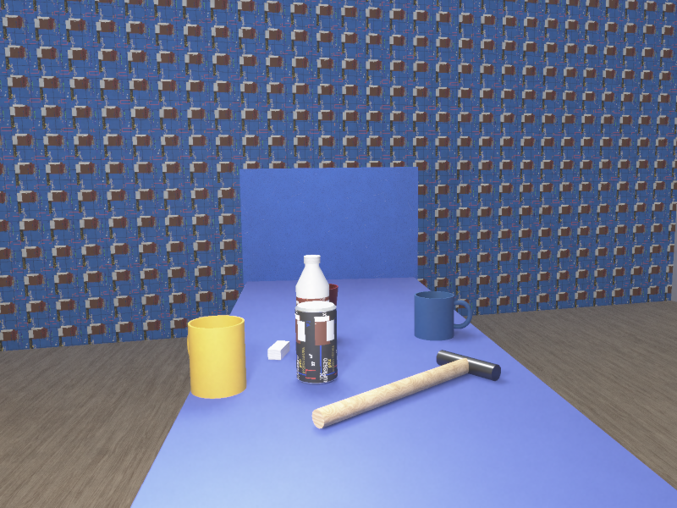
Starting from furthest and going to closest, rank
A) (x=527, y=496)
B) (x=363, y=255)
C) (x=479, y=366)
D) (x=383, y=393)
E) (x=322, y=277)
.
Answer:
1. (x=363, y=255)
2. (x=322, y=277)
3. (x=479, y=366)
4. (x=383, y=393)
5. (x=527, y=496)

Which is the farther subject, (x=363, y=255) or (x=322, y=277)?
(x=363, y=255)

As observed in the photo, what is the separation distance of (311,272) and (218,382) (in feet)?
0.909

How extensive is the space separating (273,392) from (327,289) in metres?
0.239

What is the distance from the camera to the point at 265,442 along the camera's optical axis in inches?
27.55

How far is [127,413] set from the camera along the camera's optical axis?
2.406m

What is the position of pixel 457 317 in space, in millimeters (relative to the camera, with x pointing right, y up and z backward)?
(275, -148, -1321)

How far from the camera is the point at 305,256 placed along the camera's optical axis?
40.81 inches

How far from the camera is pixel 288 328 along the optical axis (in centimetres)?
124.3

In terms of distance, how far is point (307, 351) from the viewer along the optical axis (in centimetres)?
88.6

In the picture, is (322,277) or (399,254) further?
(399,254)

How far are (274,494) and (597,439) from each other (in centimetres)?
39.6

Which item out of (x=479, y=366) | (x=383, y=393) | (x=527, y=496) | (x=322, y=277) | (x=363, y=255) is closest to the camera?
(x=527, y=496)

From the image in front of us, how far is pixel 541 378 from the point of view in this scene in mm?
2755

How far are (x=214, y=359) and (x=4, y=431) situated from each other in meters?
1.888

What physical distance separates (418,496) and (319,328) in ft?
1.146

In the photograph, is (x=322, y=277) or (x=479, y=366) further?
(x=322, y=277)

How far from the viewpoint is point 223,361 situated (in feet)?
2.761

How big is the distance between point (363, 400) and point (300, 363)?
0.516 feet

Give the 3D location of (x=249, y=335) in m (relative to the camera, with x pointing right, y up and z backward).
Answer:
(-0.186, -0.170, -1.192)

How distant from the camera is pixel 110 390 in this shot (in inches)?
105.39

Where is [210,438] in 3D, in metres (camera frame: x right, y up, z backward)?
(-0.160, -0.230, -0.711)

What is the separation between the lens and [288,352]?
1.069 m
